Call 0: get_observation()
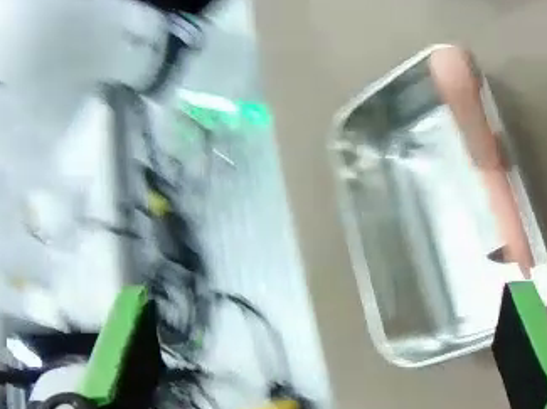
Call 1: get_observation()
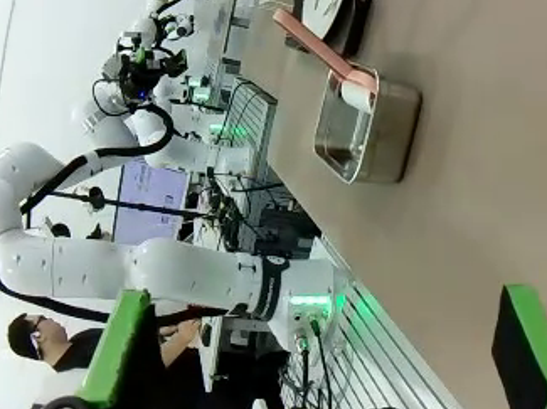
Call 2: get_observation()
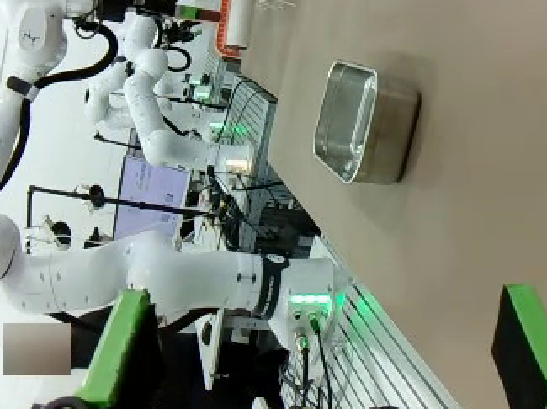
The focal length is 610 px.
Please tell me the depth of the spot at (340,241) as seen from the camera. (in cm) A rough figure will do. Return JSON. {"result_cm": 80}
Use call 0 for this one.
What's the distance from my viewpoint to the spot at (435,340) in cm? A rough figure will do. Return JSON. {"result_cm": 39}
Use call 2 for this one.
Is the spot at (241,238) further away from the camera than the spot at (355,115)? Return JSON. {"result": true}
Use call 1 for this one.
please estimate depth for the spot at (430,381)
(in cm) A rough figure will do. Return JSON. {"result_cm": 80}
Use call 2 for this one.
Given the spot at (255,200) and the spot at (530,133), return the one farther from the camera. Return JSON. {"result": "spot at (255,200)"}
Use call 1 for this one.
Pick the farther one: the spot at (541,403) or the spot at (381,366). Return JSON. {"result": "spot at (381,366)"}
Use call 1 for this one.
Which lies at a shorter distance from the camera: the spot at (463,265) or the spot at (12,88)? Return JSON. {"result": "spot at (463,265)"}
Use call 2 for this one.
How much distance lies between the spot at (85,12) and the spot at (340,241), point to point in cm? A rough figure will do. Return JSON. {"result_cm": 60}
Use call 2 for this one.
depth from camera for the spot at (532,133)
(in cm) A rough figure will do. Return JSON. {"result_cm": 44}
